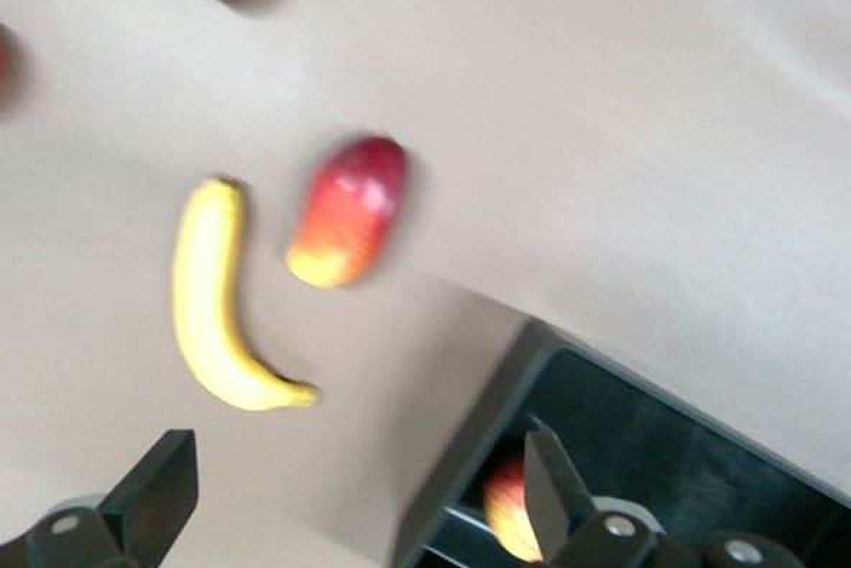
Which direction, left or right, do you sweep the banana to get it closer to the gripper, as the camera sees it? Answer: Right.
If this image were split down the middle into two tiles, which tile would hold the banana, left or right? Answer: Left.
